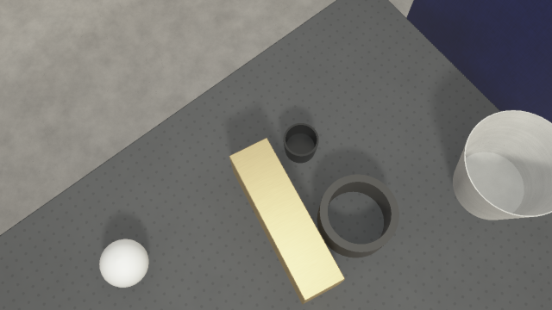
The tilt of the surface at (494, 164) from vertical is 90°.
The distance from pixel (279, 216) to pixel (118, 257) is 7.5in.
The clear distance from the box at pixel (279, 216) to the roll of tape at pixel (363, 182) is 0.4in.
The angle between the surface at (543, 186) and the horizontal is 80°.
